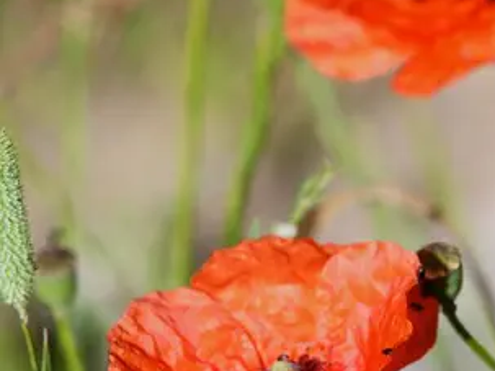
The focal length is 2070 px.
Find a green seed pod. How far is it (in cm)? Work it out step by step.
Position in the image: (56, 275)
Endpoints: (53, 232), (59, 312)
Apparent size = sqrt((59 - 53)^2 + (312 - 232)^2) = 80 px
True size: about 1.4 cm
Distance = focal length * true size / apparent size = 2070 * 1.4 / 80 = 36.2 cm
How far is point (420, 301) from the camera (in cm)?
34.2
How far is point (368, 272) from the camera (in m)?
0.337
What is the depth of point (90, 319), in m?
0.532
